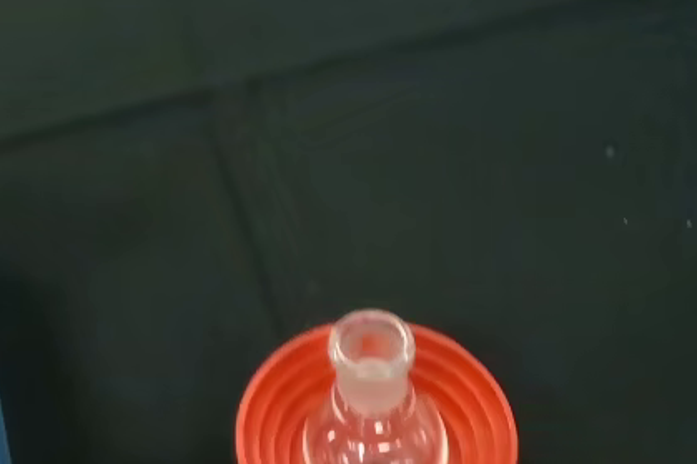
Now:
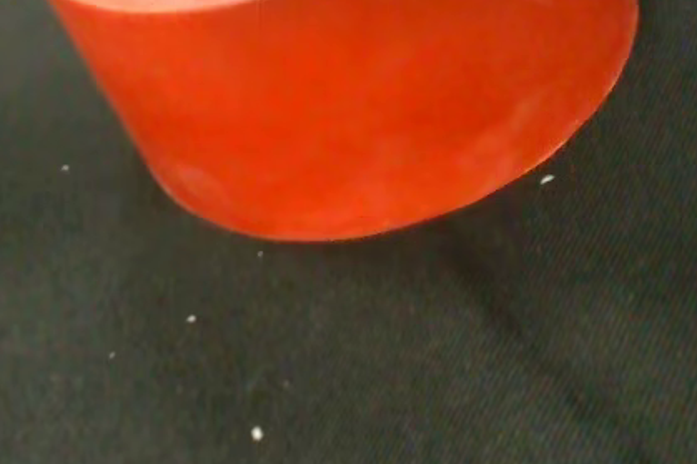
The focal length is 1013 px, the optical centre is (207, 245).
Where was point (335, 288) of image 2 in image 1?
out of view
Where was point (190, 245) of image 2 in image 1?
out of view
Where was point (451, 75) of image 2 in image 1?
out of view
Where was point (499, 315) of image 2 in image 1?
out of view
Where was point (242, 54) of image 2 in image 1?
out of view
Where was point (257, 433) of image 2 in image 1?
out of view
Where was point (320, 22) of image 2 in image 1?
out of view
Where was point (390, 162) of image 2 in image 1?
out of view
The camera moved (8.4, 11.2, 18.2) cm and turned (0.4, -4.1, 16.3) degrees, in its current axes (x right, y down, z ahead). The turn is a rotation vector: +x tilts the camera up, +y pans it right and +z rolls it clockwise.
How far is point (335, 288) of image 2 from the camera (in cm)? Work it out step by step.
Same point in image 1: out of view, so can't triangulate
Estimated depth ≈ 15.9 cm
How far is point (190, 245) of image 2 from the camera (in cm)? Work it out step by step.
Same point in image 1: out of view, so can't triangulate
Estimated depth ≈ 17.5 cm
